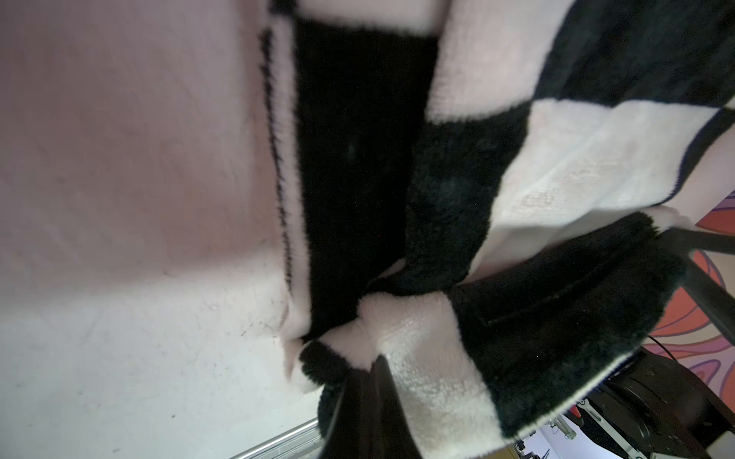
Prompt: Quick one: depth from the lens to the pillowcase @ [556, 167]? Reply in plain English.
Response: The z-distance from the camera to the pillowcase @ [556, 167] is 10.0 centimeters.

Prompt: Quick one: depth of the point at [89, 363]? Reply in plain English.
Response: The z-distance from the camera to the point at [89, 363] is 8.5 centimeters.

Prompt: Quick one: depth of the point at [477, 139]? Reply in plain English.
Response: The z-distance from the camera to the point at [477, 139] is 6.9 centimeters.

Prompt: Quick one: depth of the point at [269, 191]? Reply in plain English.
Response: The z-distance from the camera to the point at [269, 191] is 7.4 centimeters.

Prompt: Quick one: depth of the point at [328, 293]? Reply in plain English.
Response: The z-distance from the camera to the point at [328, 293] is 9.4 centimeters.

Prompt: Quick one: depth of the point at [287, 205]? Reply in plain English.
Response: The z-distance from the camera to the point at [287, 205] is 7.3 centimeters.

